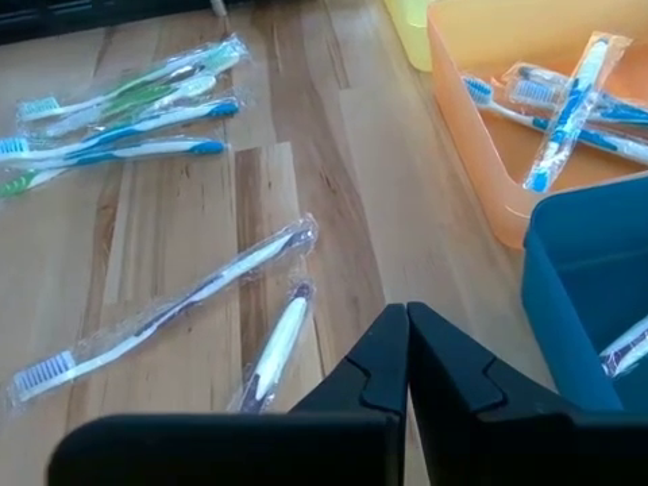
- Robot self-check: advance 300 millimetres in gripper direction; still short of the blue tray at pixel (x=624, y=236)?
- No
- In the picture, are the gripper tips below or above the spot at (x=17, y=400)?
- Above
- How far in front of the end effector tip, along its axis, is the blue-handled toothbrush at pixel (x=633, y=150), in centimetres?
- 20.1 centimetres
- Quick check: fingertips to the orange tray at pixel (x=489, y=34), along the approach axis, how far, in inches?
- 10.9 inches
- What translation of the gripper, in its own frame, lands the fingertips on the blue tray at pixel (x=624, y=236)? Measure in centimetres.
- 13.3 centimetres to the right, 2.8 centimetres down, 13.7 centimetres forward
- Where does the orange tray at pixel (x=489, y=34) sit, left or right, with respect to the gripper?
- Right
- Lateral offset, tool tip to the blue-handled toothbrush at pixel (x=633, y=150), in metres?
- 0.167 metres to the right
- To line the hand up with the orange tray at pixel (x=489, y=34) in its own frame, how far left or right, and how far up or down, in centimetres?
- 8.1 centimetres to the right, 8.8 centimetres up
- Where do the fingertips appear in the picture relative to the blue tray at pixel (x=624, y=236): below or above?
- Below
